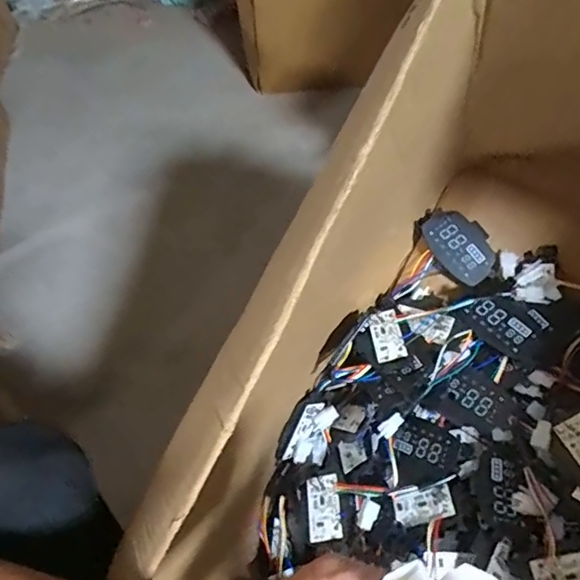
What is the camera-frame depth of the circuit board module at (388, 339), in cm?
67.3
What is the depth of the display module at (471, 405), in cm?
64.0
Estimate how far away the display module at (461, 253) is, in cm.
69.8
